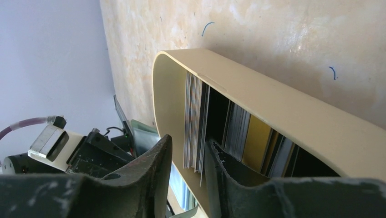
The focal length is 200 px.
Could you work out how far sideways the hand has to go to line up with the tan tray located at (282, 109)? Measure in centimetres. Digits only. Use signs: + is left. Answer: -4.0
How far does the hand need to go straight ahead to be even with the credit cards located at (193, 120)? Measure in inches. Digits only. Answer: 0.6
